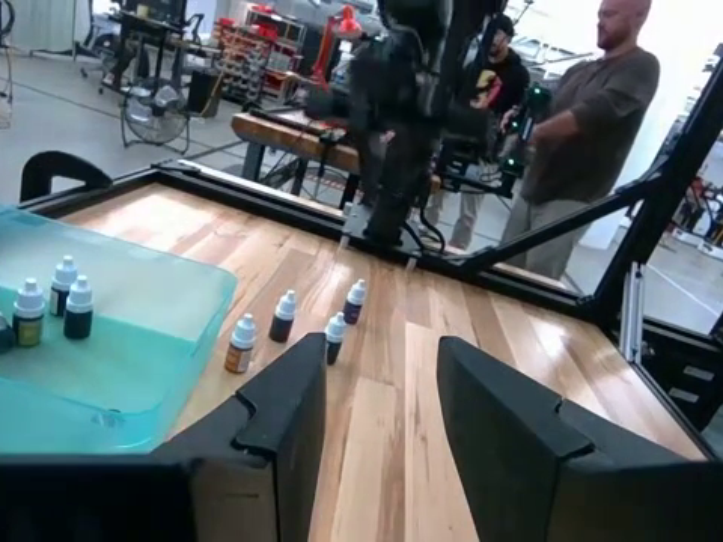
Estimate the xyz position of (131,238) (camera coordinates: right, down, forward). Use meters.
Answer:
(-0.263, -0.037, 0.550)

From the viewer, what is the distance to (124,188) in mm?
677

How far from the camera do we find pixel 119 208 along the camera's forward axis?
0.629 metres

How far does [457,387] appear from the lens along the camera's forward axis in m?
0.093

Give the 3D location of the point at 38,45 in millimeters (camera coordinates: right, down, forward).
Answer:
(-3047, -2126, 4492)

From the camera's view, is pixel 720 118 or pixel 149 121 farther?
pixel 149 121

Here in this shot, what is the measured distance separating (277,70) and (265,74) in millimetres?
106

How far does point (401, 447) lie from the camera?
1.176 feet

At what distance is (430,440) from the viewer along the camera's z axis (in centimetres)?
37.8

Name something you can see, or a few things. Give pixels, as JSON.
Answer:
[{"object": "workshop", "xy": [597, 91]}]

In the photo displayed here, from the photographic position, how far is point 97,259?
380mm

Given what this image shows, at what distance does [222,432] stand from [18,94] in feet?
17.365

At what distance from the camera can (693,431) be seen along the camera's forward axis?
52.0cm

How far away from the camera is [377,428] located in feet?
1.218

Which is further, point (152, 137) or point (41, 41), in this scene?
point (41, 41)

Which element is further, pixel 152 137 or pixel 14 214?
pixel 152 137

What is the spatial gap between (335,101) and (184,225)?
11.16 inches
